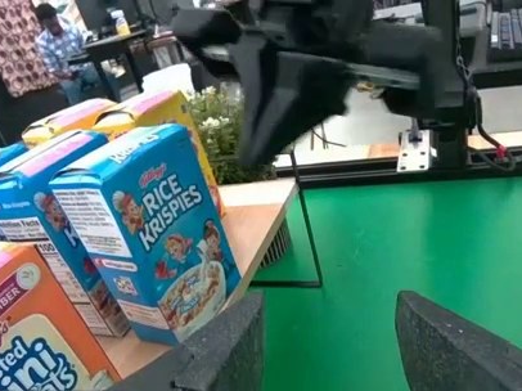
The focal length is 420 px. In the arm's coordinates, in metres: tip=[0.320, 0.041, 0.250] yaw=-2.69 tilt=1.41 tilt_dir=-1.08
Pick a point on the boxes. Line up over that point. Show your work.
Boxes: at (156, 238)
Spot straight below the gripper: below the image
Offset right in the image ≈ -0.095 m
Offset up in the image ≈ 0.114 m
Image right, in the arm's axes = (cos(yaw), sin(yaw)) = (cos(-2.69), sin(-2.69)) = (-0.900, -0.436)
Image up, in the arm's axes = (-sin(yaw), cos(yaw)) = (0.436, -0.900)
Move = offset right · image right + offset up · image up = -0.095 · (-0.900, -0.436) + 0.114 · (0.436, -0.900) = (0.135, -0.061) m
New position = tip + move = (0.320, 0.041) + (0.135, -0.061) = (0.455, -0.020) m
Distance to move = √(0.135² + (-0.061)²) = 0.148 m
Lined up before the move (within 0.02 m)? 0.148 ≥ 0.02, so no
